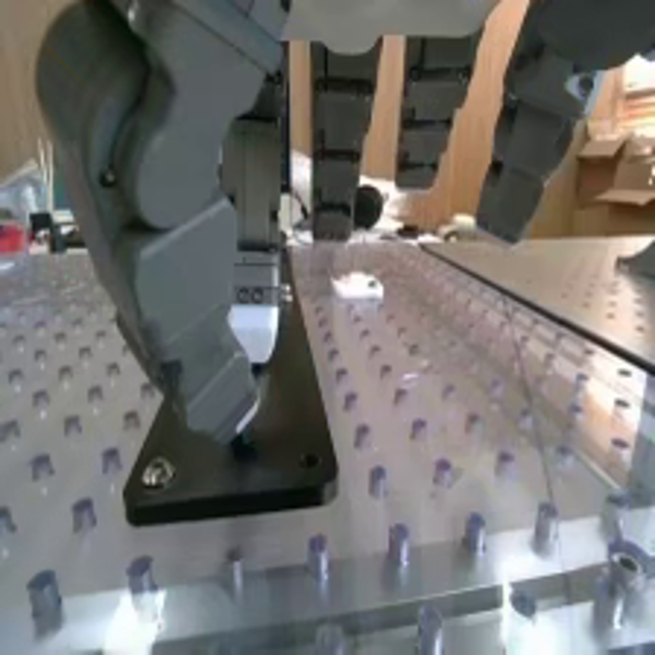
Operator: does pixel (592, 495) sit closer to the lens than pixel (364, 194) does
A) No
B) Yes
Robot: B
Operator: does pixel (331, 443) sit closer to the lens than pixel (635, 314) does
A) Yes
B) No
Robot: A
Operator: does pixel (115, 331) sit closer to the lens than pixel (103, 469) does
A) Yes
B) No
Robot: B
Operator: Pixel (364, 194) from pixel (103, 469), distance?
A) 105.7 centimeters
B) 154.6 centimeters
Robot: A
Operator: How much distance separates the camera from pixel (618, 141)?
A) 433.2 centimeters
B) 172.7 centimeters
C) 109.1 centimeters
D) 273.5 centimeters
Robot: D
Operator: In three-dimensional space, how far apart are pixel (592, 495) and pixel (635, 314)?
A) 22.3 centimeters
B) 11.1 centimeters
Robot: A
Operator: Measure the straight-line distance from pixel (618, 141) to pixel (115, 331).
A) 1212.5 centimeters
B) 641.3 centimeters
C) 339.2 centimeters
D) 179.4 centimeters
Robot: C
